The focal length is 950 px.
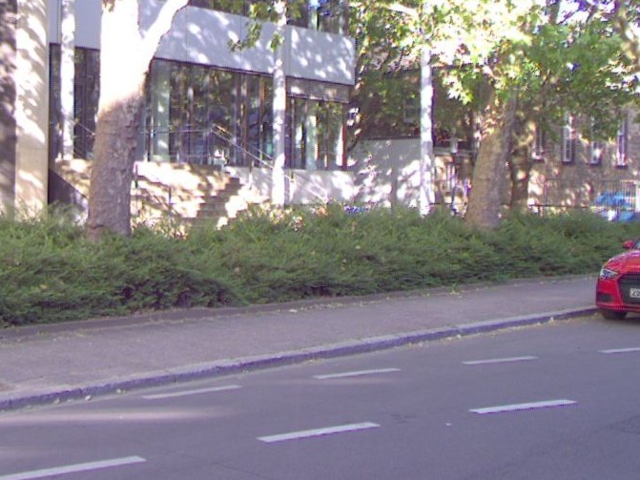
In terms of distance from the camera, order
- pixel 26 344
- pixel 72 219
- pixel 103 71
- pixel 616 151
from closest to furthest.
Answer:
pixel 26 344 → pixel 103 71 → pixel 72 219 → pixel 616 151

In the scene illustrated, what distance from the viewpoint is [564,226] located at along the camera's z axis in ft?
70.9

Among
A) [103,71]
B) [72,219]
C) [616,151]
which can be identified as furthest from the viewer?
[616,151]

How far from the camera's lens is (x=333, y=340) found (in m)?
10.5

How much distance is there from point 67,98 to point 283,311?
10.5 m

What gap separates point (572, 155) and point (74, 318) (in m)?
49.4

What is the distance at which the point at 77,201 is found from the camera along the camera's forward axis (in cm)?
1255

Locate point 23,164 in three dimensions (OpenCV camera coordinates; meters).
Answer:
(-6.01, -1.47, 18.64)

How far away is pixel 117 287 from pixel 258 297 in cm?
256

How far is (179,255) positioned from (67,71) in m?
10.7

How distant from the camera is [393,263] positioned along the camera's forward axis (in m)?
14.9

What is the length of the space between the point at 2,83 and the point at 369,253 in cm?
837

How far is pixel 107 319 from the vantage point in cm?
1025

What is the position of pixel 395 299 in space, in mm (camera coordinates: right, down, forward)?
(1011, 805, 14269)

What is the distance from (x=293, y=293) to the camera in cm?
1302

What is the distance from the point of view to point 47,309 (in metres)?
9.79

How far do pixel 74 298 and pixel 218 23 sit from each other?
833 inches

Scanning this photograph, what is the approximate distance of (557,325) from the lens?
13.1m

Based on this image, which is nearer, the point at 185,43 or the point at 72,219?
the point at 72,219

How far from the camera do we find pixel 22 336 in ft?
30.3

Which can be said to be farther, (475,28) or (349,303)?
(475,28)

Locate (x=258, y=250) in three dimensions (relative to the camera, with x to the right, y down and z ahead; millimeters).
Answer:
(-863, 140, 13059)

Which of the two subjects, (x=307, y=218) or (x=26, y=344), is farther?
(x=307, y=218)
